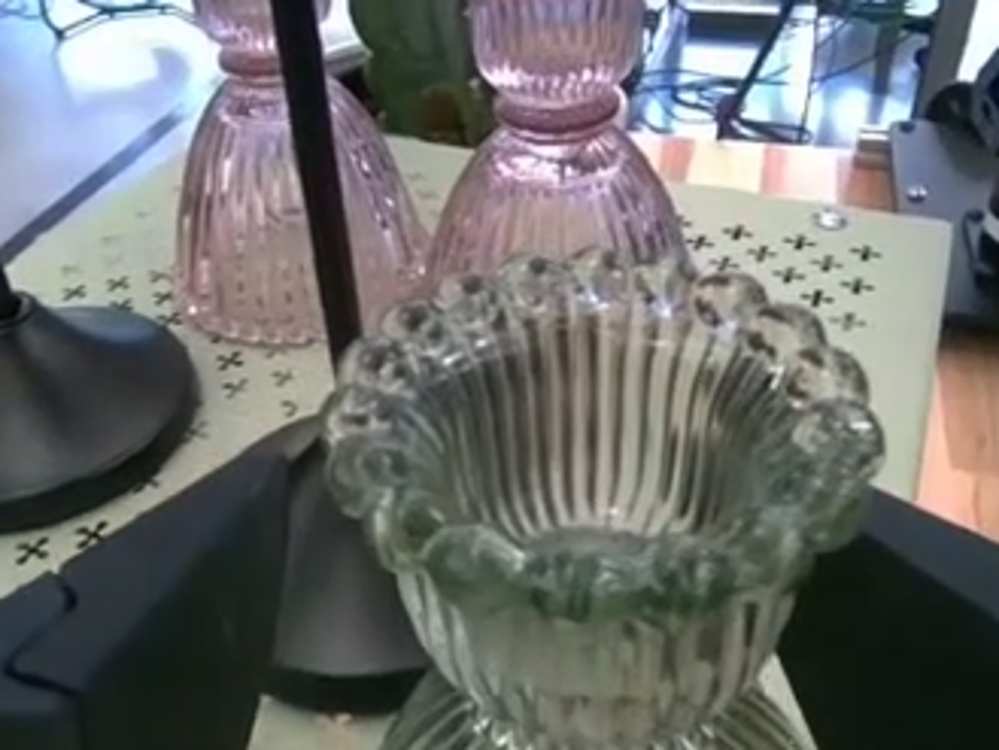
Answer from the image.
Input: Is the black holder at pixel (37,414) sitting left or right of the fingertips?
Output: left
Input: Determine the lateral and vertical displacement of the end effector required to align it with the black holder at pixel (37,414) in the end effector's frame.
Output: left 3.5 in, down 1.1 in
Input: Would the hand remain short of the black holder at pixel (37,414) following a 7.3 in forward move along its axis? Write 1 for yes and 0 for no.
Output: 0
